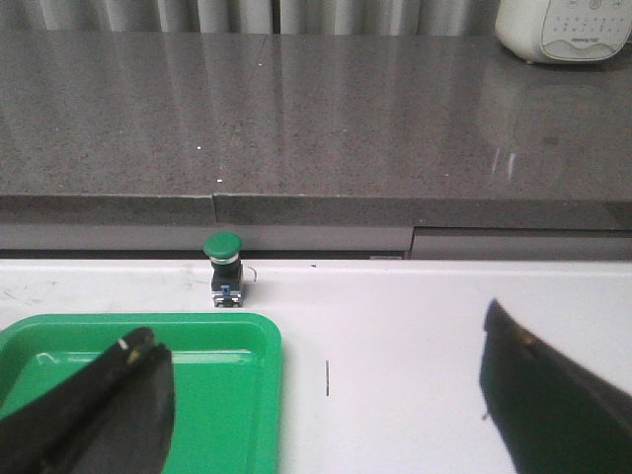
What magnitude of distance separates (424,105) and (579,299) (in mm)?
353

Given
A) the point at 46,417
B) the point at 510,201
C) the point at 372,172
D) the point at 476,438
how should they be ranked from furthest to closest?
1. the point at 372,172
2. the point at 510,201
3. the point at 476,438
4. the point at 46,417

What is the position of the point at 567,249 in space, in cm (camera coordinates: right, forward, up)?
(30.2, 58.1, -2.8)

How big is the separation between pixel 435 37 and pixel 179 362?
87.0 cm

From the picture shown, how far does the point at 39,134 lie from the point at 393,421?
55.3cm

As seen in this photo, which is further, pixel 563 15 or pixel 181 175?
pixel 563 15

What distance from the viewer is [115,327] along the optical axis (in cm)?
45.9

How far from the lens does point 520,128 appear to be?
26.42 inches

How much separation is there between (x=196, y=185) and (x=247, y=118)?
0.18 metres

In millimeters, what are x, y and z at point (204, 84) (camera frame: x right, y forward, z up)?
(-175, 792, 229)

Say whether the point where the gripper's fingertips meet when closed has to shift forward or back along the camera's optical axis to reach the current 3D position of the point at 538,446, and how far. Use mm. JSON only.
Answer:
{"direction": "back", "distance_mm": 26}

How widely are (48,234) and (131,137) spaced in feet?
0.52

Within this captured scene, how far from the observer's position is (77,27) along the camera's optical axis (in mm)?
1067

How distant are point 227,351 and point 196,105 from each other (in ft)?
1.32

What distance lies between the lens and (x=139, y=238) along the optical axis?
0.57m

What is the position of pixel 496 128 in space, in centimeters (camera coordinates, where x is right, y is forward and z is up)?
(25.1, 67.0, 13.2)

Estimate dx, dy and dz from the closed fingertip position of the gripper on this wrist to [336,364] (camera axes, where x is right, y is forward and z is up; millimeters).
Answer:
(19, 344, -100)

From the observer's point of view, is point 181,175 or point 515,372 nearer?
point 515,372

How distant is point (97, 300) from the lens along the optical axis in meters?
0.53

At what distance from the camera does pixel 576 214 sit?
0.54 metres

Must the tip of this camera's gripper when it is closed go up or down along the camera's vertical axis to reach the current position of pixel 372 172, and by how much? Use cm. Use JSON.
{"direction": "up", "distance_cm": 9.4}

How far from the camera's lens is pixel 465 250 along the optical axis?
58.3cm

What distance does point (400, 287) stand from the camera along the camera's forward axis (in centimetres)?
54.6

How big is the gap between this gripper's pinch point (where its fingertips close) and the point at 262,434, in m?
0.29

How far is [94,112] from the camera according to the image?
0.69m

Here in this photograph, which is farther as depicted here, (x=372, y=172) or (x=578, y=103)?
(x=578, y=103)

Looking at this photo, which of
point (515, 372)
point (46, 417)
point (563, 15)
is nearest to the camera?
point (46, 417)
